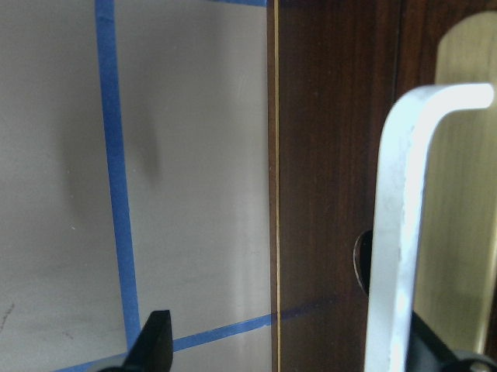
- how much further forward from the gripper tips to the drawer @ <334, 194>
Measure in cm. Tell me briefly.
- The drawer @ <334, 194> is 4.3 cm ahead.
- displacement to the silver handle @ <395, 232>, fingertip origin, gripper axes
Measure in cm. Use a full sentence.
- The move is 3.2 cm to the right, 4.9 cm up and 4.5 cm back.
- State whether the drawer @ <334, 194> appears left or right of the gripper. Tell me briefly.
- Looks like right.
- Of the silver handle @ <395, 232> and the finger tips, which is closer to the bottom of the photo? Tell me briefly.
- The finger tips are closer to the bottom edge than the silver handle @ <395, 232>.
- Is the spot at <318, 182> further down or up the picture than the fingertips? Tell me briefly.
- The spot at <318, 182> is further up in the picture.
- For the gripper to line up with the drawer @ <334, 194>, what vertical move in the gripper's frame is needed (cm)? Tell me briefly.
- Should be 4.9 cm up.
